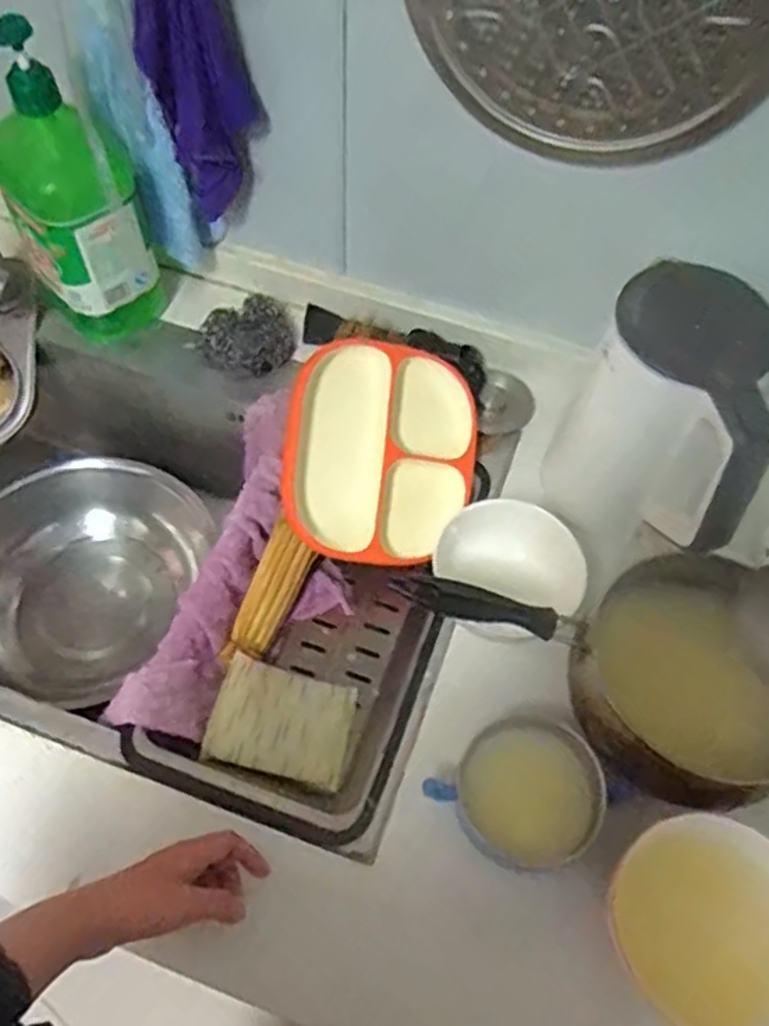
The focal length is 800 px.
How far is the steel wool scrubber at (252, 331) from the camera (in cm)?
82.3
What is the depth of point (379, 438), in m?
0.720
